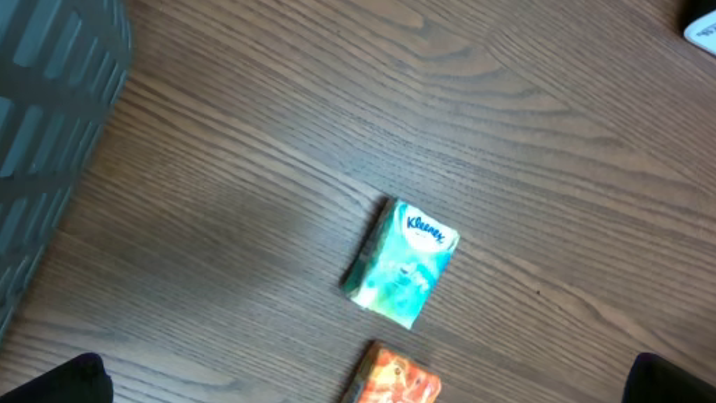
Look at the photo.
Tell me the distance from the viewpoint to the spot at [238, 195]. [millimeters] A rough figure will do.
303

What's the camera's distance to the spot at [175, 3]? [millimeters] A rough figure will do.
288

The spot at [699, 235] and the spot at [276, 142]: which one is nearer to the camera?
spot at [276, 142]

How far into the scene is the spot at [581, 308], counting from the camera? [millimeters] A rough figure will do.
366

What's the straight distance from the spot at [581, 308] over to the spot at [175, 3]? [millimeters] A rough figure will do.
371

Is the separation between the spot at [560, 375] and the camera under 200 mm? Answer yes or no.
no

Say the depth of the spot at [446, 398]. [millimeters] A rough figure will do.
345

